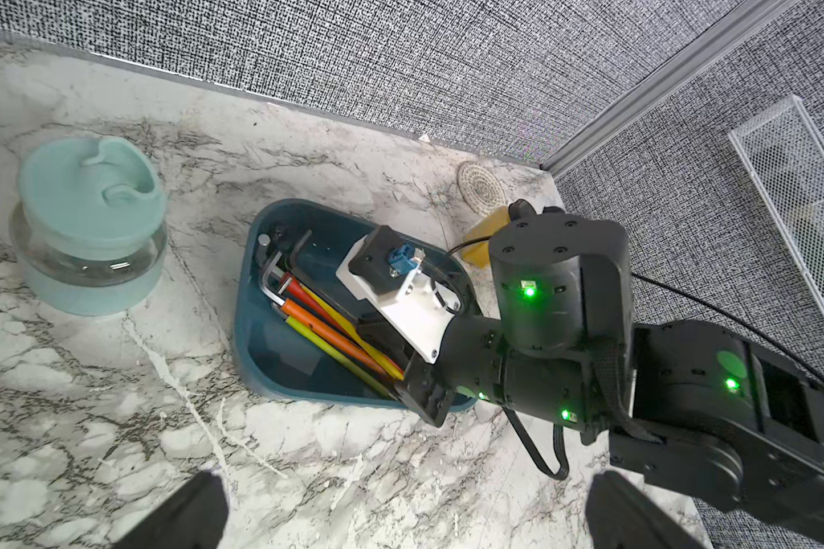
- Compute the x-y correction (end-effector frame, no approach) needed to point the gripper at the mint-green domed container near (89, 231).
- Move the gripper 165mm left and 14mm up.
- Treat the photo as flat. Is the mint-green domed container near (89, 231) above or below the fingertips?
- In the photo, the mint-green domed container near (89, 231) is above the fingertips.
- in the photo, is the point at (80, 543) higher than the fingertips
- No.
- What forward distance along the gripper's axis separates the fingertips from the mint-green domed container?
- 129mm in the pointing direction.
